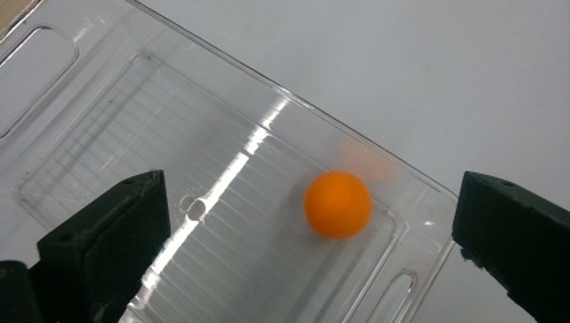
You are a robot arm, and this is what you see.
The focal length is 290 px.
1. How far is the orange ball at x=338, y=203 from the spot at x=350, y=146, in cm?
About 6.7 cm, straight-line.
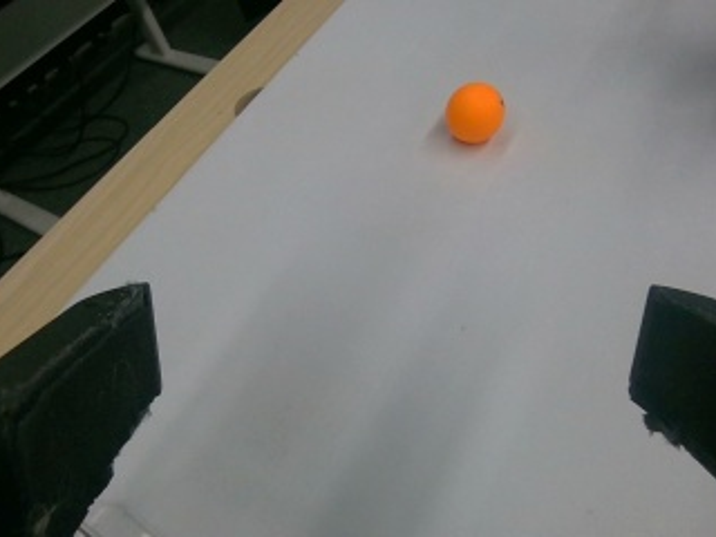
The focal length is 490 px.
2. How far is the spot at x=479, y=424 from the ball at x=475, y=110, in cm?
About 20.2 cm, straight-line.
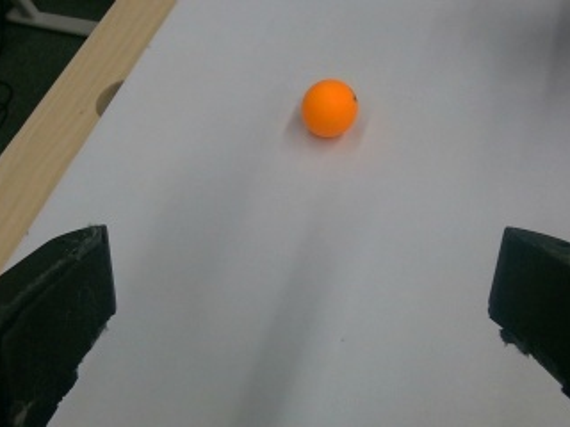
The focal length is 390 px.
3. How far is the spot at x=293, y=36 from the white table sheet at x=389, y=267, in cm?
About 23.2 cm, straight-line.
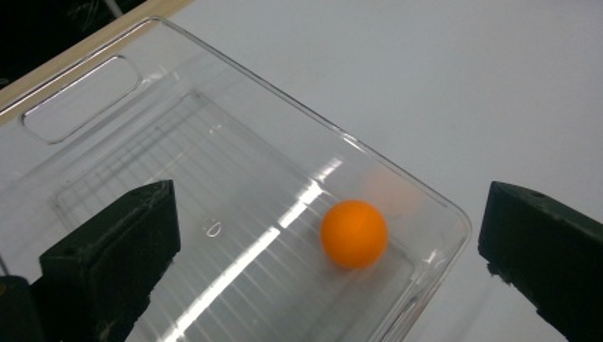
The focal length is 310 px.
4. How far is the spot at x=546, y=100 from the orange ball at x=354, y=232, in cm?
About 21.3 cm, straight-line.
